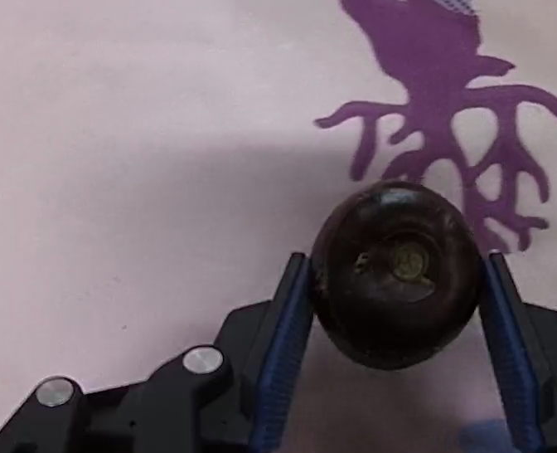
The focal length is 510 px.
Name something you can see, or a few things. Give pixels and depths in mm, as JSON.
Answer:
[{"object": "dark round fruit", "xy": [394, 275], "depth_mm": 110}, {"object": "tablecloth", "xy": [104, 73], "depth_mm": 168}]

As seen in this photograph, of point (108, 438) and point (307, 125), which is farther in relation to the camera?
point (307, 125)

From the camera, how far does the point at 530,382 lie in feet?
0.247

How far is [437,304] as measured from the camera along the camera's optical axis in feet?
0.356

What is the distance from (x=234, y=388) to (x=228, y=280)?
6.9cm

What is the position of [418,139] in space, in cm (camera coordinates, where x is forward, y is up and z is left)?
(15.2, 2.7, -4.3)

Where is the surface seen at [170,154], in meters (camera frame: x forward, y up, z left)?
(0.161, 0.022, 0.035)

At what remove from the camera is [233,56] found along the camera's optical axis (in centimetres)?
16.4

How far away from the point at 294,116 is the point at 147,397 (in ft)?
0.342

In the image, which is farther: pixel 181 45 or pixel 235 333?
pixel 181 45

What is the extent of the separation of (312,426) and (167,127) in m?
0.102

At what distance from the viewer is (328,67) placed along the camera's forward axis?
0.523ft

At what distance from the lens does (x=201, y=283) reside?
153mm

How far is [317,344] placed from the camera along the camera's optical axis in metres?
0.147

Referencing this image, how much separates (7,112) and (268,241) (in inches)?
4.36

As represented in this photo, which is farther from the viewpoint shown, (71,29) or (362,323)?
(71,29)

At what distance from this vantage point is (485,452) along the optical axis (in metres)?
0.134

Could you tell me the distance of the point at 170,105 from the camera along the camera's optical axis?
0.163 m
